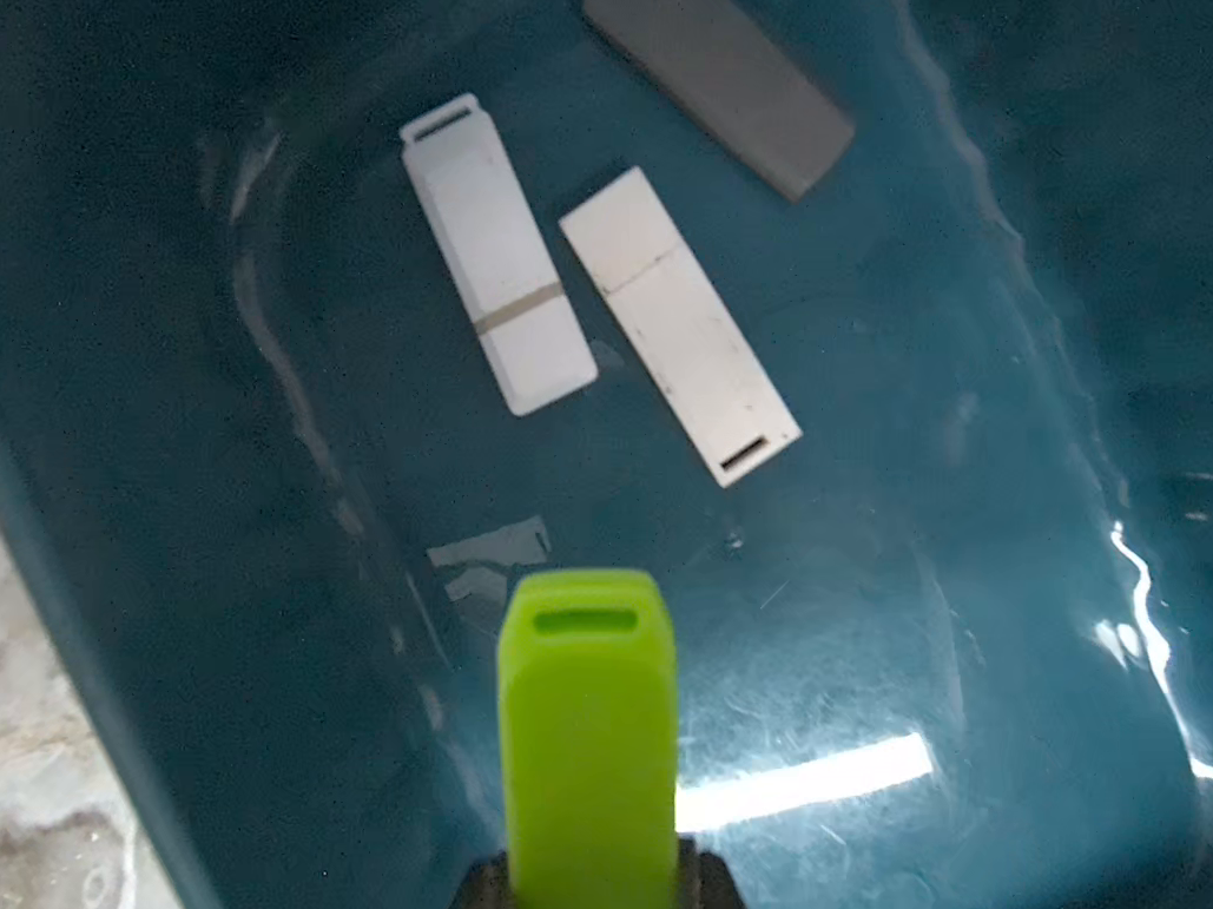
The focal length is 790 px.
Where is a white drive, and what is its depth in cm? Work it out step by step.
Location: (638, 259)
Endpoints: (597, 193), (762, 462)
Span in pixels = sqrt((762 - 597)^2 + (462 - 193)^2) = 316 px
True span: about 5.5 cm
Depth = focal length * true span / span in pixels = 790 * 5.5 / 316 = 13.8 cm
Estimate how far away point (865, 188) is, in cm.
14.7
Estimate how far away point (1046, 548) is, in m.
0.150
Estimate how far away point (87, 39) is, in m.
0.110
